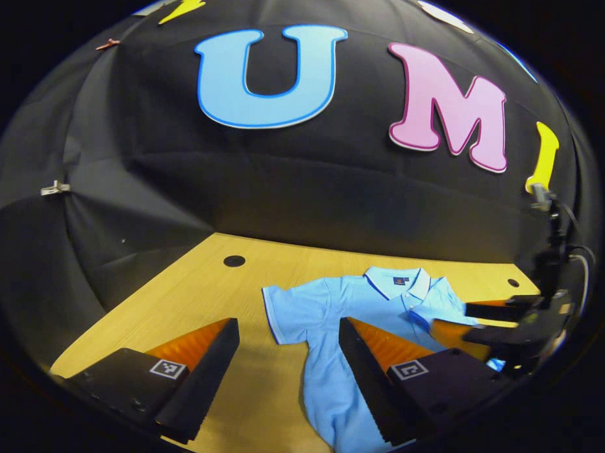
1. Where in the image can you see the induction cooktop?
I can't see the induction cooktop here.
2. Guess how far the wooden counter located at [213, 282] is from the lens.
About 38.6 centimeters
